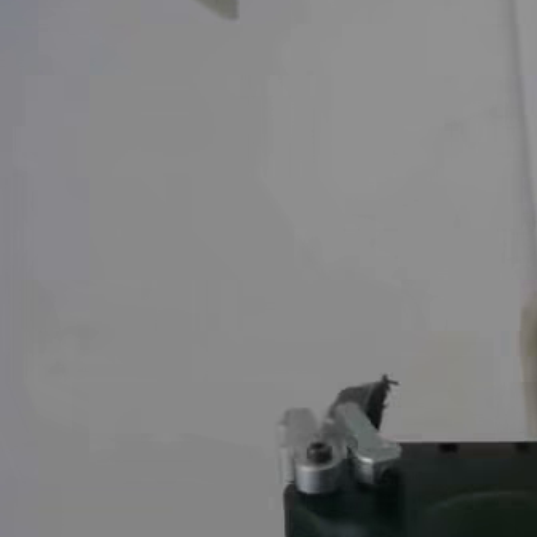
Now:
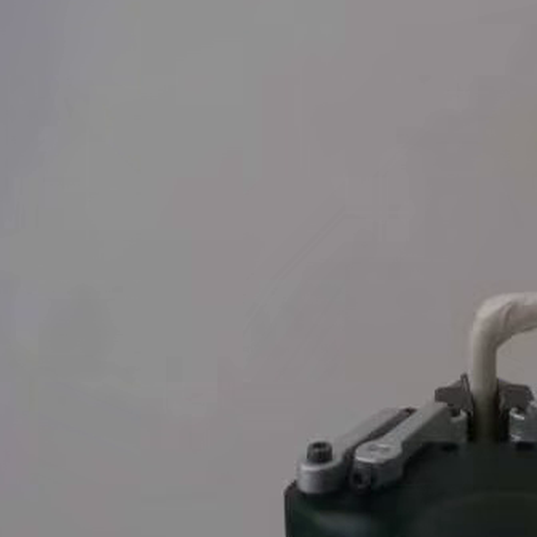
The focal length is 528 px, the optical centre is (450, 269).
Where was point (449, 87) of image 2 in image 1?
out of view
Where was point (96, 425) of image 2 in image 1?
out of view
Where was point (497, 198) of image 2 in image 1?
[13, 79]
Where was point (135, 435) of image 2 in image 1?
out of view
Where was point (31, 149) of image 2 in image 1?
out of view
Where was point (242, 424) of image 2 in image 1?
out of view
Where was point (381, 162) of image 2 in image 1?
out of view
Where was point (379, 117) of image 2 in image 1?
out of view
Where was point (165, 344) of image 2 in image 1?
out of view
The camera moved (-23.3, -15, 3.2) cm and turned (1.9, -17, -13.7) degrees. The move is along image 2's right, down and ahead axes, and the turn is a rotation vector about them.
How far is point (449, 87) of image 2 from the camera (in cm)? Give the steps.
Same point in image 1: out of view, so can't triangulate
Depth ~ 53.1 cm
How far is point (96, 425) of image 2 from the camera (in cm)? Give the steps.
Same point in image 1: out of view, so can't triangulate
Depth ~ 58.1 cm
